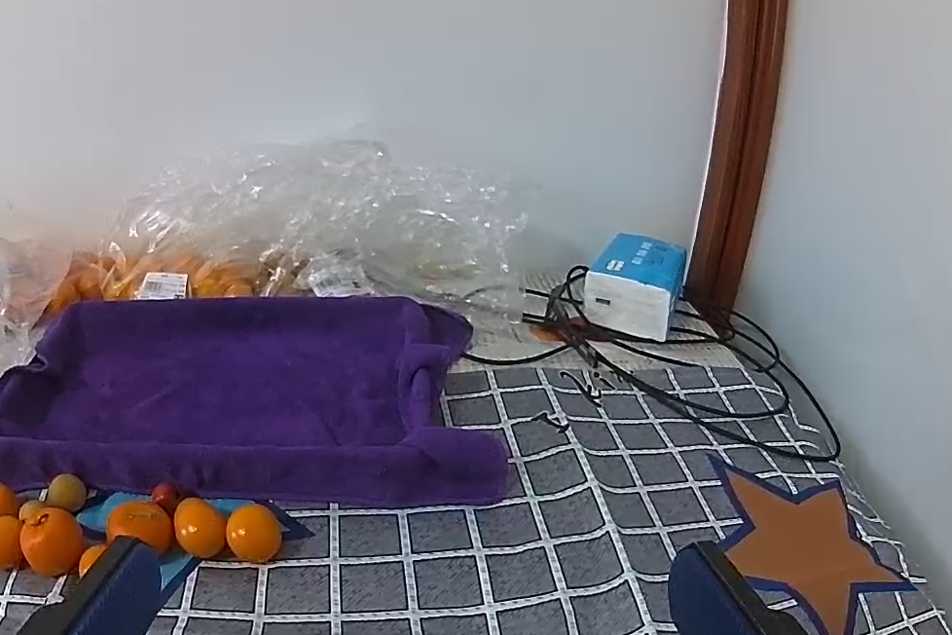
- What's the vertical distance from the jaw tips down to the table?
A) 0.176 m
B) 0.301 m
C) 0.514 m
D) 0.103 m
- A
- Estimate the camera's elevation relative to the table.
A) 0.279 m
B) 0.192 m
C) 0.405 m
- A
